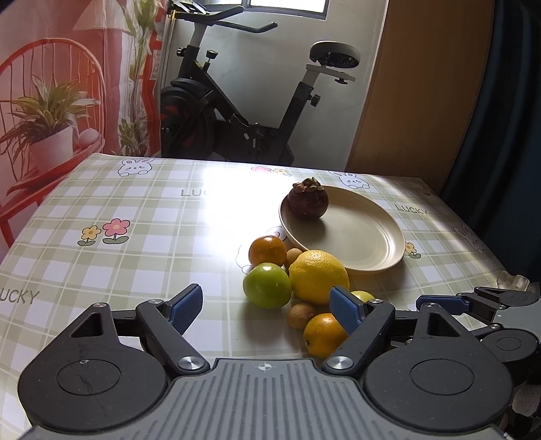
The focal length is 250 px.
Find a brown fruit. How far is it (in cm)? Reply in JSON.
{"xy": [265, 249], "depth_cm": 26.1}
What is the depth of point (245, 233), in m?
0.329
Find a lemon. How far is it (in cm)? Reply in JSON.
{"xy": [316, 271], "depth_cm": 23.3}
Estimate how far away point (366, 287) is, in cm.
28.2
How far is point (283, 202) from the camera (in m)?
0.353
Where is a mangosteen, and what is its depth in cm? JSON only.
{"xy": [307, 199], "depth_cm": 33.5}
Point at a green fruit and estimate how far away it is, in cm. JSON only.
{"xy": [267, 286], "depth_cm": 22.4}
